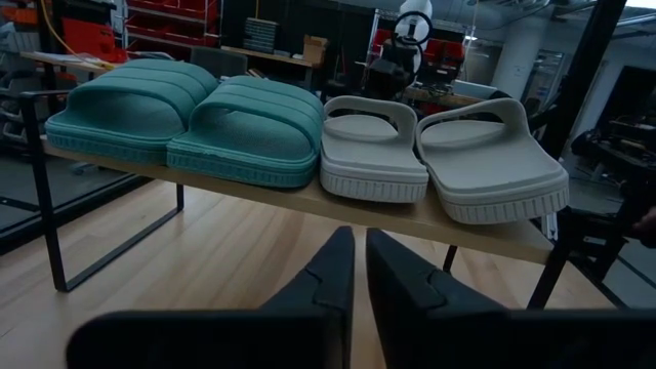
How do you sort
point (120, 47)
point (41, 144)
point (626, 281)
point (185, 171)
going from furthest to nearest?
1. point (120, 47)
2. point (626, 281)
3. point (41, 144)
4. point (185, 171)

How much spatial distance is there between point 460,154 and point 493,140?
0.037 metres

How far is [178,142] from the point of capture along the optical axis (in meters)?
0.220

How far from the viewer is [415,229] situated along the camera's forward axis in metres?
0.230

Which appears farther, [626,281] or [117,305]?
[626,281]

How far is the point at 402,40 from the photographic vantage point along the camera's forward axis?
0.616m

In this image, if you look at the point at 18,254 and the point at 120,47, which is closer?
the point at 18,254

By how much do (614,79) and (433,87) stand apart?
2.705 meters

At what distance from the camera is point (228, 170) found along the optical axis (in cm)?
22.0

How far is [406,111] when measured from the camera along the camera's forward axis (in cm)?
32.3

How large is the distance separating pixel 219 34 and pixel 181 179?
5.330 m

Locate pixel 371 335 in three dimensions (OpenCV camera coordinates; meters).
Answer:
(0.040, 0.144, 0.322)

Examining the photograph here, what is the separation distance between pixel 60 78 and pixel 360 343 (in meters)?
3.525

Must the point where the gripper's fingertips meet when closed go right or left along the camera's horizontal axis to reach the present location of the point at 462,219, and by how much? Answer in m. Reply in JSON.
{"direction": "right", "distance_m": 0.073}

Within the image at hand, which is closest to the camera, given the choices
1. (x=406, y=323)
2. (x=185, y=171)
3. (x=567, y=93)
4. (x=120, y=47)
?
(x=406, y=323)

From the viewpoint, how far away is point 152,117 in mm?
257

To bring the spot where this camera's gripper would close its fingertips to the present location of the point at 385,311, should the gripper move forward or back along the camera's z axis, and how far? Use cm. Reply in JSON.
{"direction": "back", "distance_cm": 2.7}

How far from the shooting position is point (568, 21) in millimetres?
4013

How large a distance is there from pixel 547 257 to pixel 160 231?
417 mm

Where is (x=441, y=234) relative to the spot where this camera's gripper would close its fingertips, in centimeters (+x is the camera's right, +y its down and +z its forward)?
(6.6, 1.3, 11.8)

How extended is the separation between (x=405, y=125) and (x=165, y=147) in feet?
0.695

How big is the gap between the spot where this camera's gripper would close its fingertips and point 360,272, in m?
0.321

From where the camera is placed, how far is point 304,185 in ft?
0.802

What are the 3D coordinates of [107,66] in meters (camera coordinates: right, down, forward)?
(-1.607, -0.879, 2.363)

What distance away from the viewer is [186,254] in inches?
15.27

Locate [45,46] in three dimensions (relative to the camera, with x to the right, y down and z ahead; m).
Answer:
(-2.190, -1.089, 2.527)

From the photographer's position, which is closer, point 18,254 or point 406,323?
point 406,323
